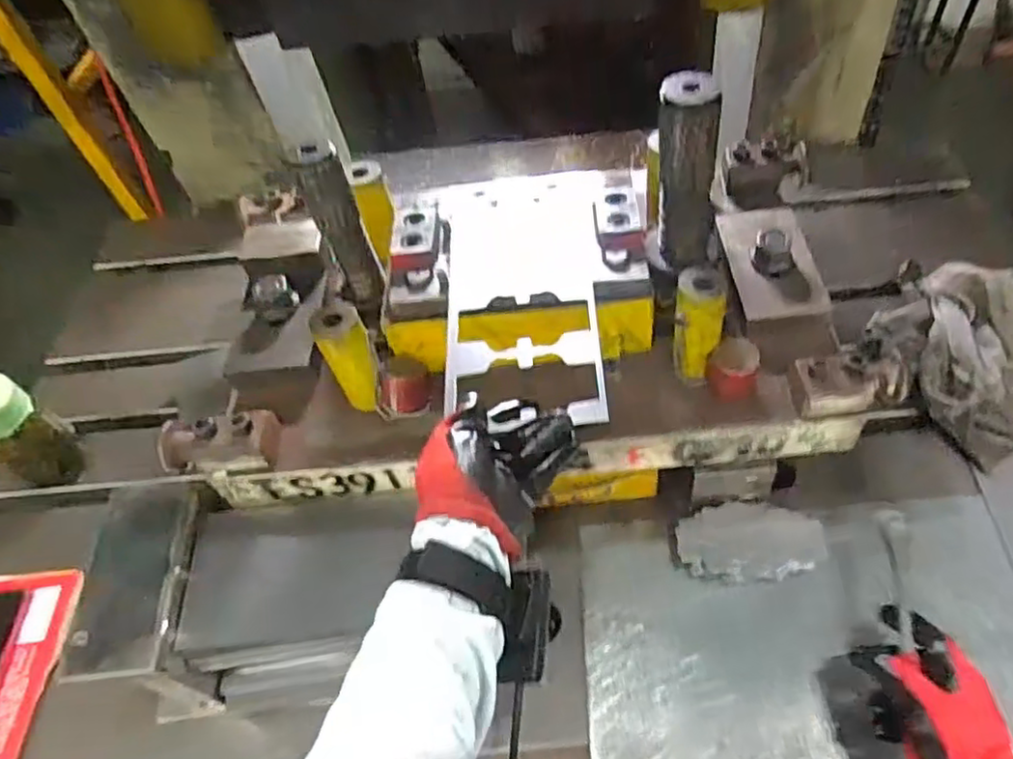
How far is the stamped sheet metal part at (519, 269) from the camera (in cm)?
56.5
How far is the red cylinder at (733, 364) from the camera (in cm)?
56.5
